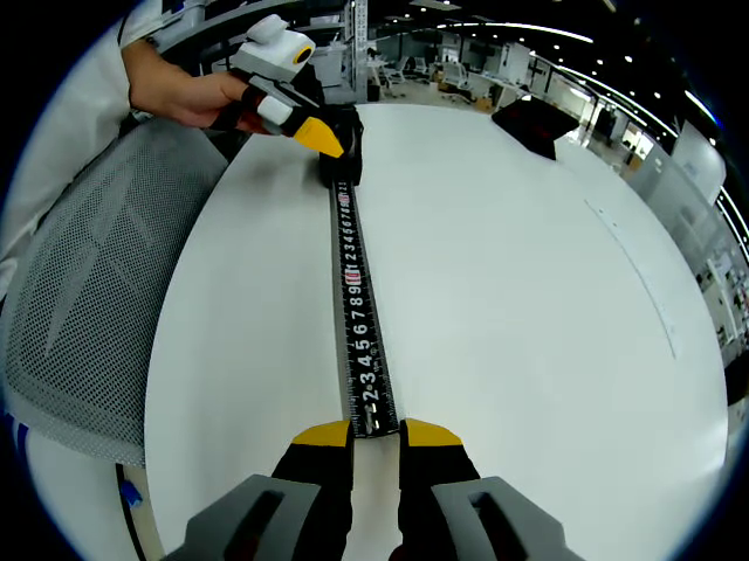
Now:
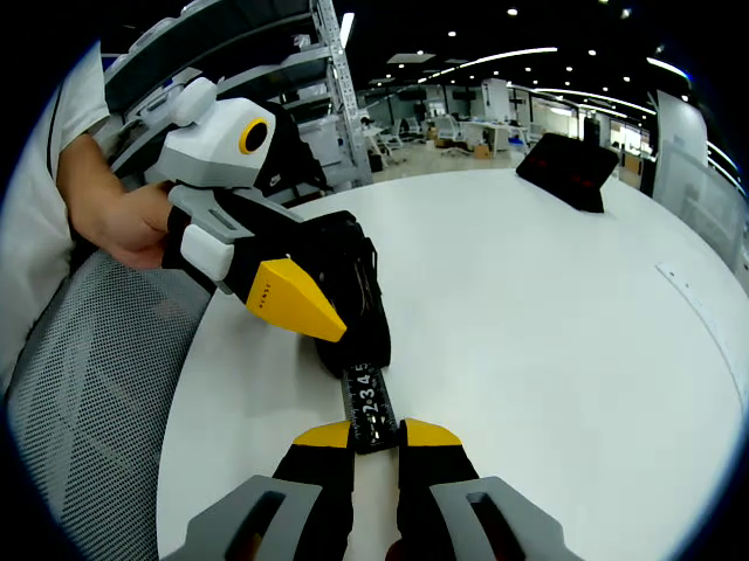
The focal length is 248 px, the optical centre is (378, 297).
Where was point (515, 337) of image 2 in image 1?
[442, 191]
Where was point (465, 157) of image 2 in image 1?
[465, 105]
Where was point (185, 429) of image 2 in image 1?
[206, 236]
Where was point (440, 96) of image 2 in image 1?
[457, 45]
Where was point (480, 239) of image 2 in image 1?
[438, 146]
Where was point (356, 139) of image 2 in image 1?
[359, 68]
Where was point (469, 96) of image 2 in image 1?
[487, 52]
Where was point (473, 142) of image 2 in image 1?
[478, 93]
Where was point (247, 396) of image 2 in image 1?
[262, 208]
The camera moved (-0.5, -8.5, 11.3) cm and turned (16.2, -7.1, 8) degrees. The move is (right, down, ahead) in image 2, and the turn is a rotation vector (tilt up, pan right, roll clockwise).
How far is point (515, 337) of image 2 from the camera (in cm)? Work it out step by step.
In image 1: (442, 191)
Lens distortion: too large to triangulate
Depth by eye ≈ 15.7 cm
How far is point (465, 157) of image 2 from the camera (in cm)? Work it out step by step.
In image 1: (465, 105)
Lens distortion: too large to triangulate
Depth by eye ≈ 342.3 cm
